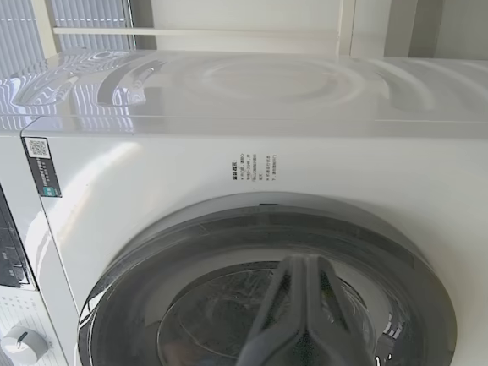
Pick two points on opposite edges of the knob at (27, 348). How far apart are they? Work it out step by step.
Real size ~ 5.1 cm
Opposite edges: (9, 331), (38, 359)
Apparent size = sqrt((38 - 9)**2 + (359 - 331)**2) = 40 px
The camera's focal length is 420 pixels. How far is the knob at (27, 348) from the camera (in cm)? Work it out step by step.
Depth = focal length * real size / apparent size = 420 * 5.1 / 40 = 53.5 cm
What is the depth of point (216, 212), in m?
0.408
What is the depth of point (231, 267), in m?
0.461
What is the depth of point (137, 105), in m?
0.465
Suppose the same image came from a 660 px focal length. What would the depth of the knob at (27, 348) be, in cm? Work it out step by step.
Depth = focal length * real size / apparent size = 660 * 5.1 / 40 = 84.1 cm
